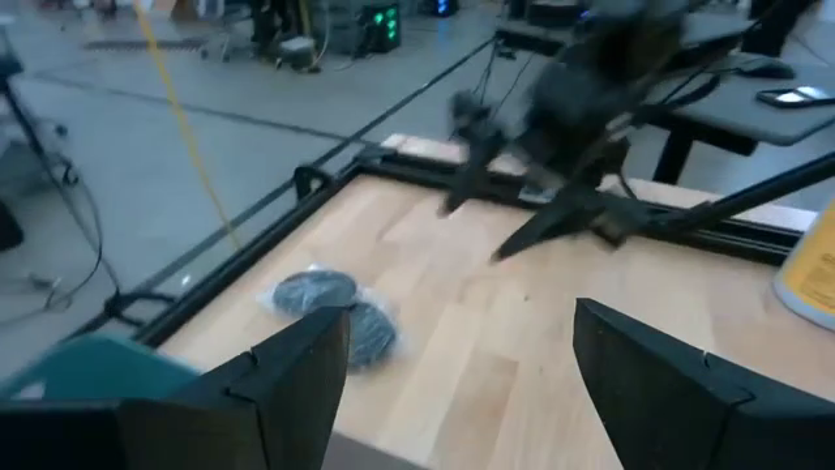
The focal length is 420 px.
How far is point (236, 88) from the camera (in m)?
3.68
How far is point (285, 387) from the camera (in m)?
0.07
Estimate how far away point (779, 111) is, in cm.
80.4
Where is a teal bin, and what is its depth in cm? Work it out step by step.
Location: (97, 367)
Edges: (29, 366), (185, 366)
Size in the image = 185 - 29 = 156 px
True size: about 12.0 cm
Distance = focal length * true size / size in the image = 420 * 12.0 / 156 = 32.3 cm
